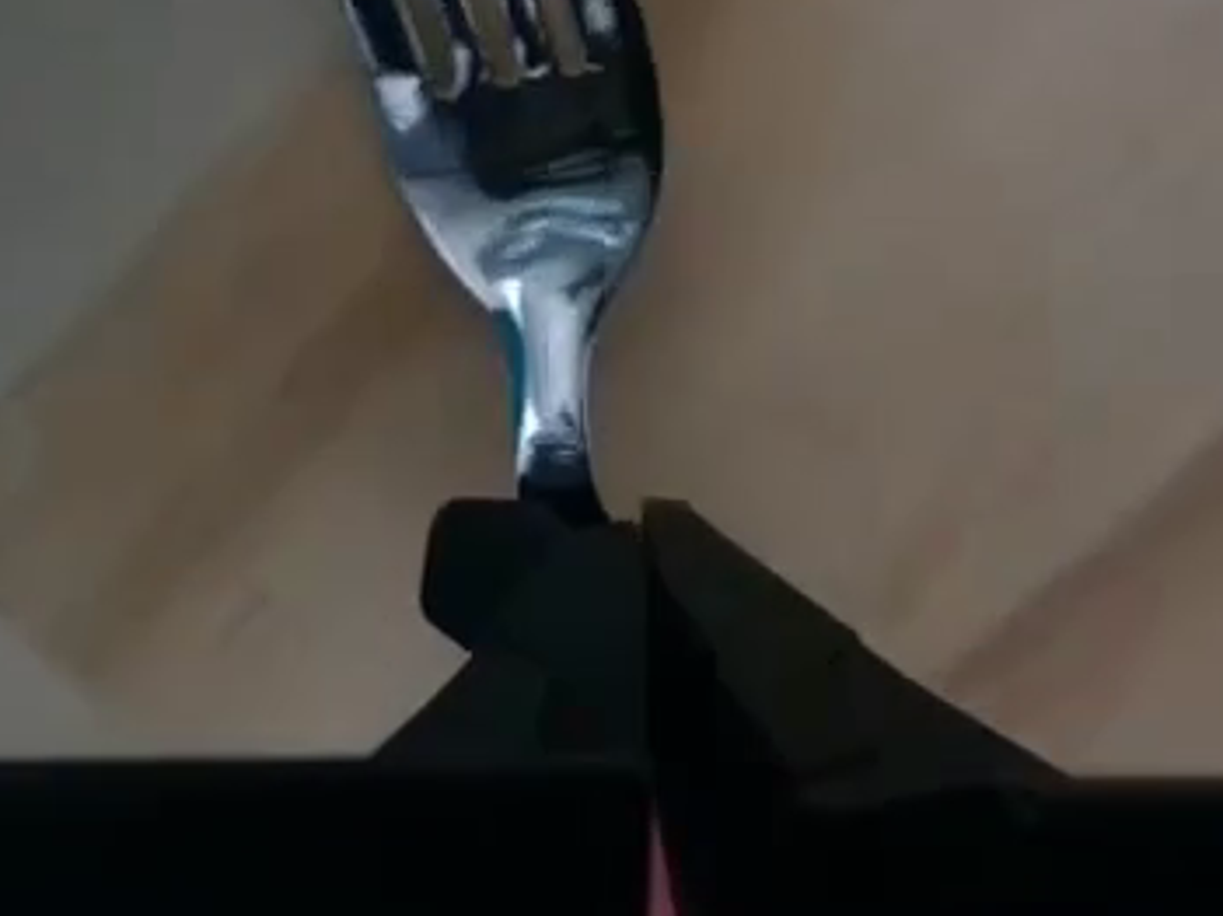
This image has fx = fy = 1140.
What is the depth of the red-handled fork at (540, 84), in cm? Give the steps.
Actual span: about 2.5 cm
Edges: (388, 135), (646, 50)
Span in pixels = sqrt((646 - 388)^2 + (135 - 50)^2) = 272 px
Depth = focal length * actual span / span in pixels = 1140 * 2.5 / 272 = 10.5 cm
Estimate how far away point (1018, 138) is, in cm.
11.3
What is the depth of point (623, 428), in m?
0.118
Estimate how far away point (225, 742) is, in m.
0.124
